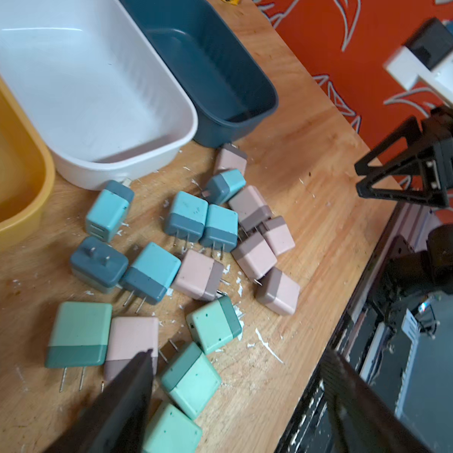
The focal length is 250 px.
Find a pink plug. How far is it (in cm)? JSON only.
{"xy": [131, 336], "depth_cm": 21.7}
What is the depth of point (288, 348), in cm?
31.4
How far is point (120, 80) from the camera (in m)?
0.349
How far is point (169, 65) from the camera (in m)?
0.319
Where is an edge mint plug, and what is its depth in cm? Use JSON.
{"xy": [79, 333], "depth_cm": 20.2}
